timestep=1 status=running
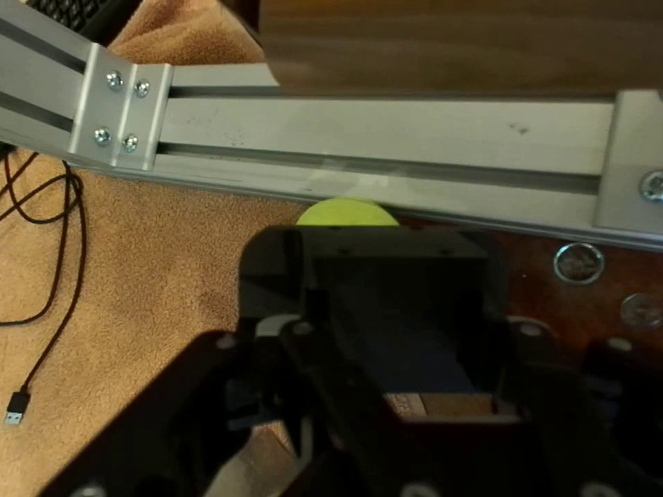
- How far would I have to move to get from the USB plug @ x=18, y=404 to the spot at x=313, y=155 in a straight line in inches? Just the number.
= 14.1
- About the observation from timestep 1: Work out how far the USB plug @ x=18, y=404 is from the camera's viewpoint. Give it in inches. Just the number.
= 17.0
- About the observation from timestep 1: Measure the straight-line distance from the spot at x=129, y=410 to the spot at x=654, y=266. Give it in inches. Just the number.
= 9.6
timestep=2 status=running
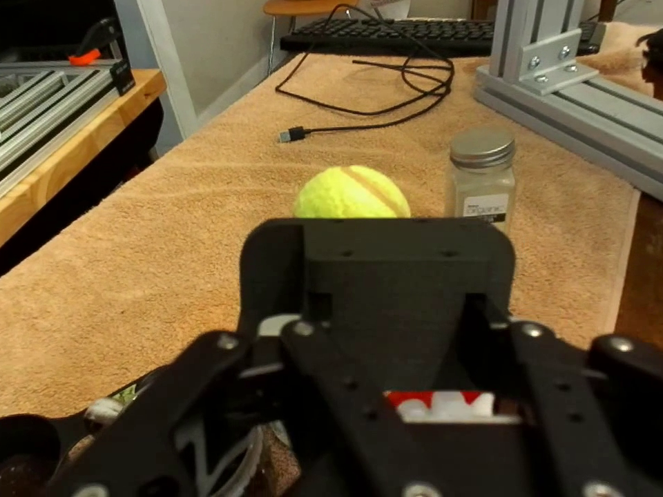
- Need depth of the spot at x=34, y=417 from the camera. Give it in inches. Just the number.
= 11.6
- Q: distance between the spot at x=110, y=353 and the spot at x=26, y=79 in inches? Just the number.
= 19.8
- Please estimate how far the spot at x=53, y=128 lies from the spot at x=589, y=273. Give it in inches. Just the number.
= 22.4
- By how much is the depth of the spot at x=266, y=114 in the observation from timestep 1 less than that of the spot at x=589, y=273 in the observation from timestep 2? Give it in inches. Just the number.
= 3.6
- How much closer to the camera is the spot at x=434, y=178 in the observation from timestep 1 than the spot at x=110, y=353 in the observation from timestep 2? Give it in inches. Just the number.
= 4.8
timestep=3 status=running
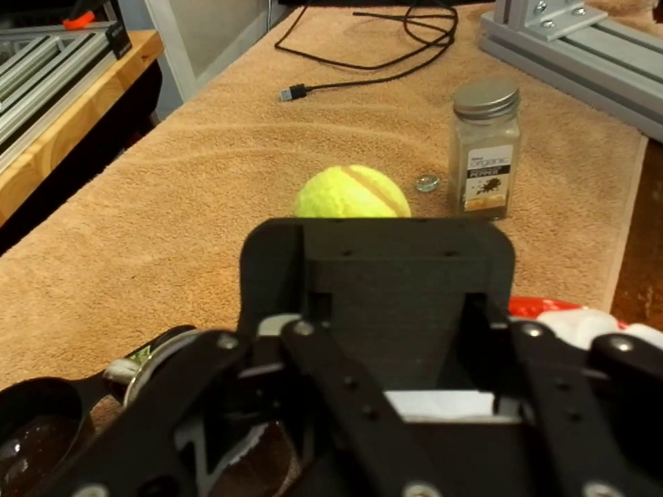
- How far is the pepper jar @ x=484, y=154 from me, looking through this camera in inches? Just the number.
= 14.4
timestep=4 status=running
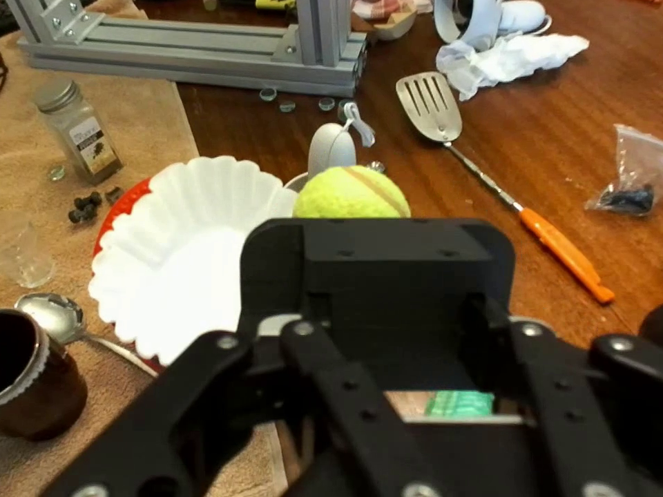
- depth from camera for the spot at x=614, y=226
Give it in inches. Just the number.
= 18.4
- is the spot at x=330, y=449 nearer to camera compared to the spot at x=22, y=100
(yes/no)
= yes
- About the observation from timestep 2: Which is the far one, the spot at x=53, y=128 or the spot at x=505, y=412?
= spot at x=53, y=128
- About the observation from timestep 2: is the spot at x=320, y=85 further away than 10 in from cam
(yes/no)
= yes
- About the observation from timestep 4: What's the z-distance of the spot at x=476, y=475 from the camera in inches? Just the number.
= 3.3
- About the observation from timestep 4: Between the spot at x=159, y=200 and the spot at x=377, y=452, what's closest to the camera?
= spot at x=377, y=452
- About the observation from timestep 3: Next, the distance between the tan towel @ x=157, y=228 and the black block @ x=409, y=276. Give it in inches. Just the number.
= 14.5
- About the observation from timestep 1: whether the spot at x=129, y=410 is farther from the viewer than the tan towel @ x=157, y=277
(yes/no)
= no
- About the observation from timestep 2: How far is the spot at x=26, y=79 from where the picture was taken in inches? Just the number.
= 26.6
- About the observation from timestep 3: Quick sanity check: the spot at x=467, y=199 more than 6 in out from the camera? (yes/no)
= yes
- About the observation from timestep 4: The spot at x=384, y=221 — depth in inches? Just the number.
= 6.6
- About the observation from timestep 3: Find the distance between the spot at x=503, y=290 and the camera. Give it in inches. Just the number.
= 6.1
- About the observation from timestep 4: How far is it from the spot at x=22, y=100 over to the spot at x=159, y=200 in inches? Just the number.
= 17.0
